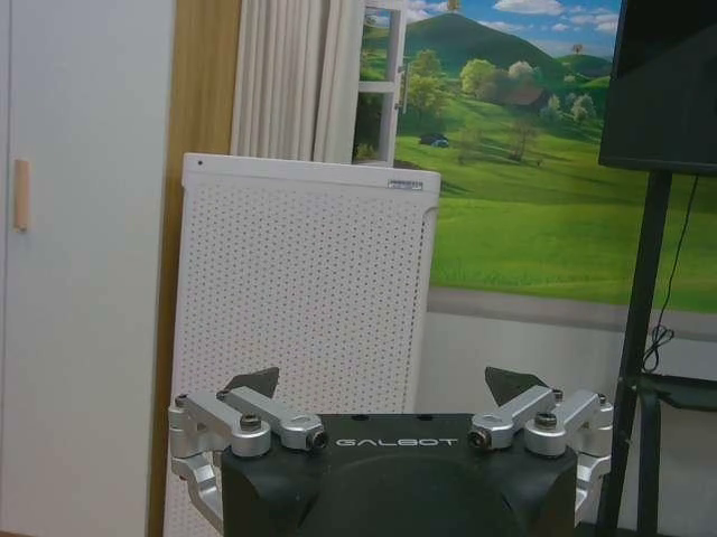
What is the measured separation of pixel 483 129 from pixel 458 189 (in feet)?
0.654

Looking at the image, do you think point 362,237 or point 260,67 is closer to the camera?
point 362,237

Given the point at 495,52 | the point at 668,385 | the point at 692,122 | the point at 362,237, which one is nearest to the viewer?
the point at 362,237

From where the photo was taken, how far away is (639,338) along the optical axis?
1224 mm

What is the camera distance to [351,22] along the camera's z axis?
1276 mm

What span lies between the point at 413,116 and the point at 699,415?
4.203 feet

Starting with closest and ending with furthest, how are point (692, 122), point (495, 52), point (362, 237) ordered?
point (362, 237) → point (692, 122) → point (495, 52)

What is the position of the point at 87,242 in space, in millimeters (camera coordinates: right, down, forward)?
(-634, -78, 1031)

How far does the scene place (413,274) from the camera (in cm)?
91.5

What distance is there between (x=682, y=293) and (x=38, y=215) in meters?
1.777

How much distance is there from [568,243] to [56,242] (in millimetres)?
1403

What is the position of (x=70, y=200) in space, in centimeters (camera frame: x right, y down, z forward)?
(-67.5, -17.5, 102.8)

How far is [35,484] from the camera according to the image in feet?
3.636

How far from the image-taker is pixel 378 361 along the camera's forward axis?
0.937m

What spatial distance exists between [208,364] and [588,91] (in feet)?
4.319

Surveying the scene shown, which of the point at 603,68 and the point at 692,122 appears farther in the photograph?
the point at 603,68

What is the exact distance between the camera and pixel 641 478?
3.665 ft

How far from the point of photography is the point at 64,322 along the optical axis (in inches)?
41.62

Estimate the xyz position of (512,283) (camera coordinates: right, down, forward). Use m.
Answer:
(0.486, 0.026, 1.398)

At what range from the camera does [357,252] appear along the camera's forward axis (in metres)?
0.923

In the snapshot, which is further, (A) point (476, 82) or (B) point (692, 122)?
(A) point (476, 82)

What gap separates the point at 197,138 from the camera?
112.6 cm

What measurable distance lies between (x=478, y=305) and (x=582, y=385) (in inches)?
16.11
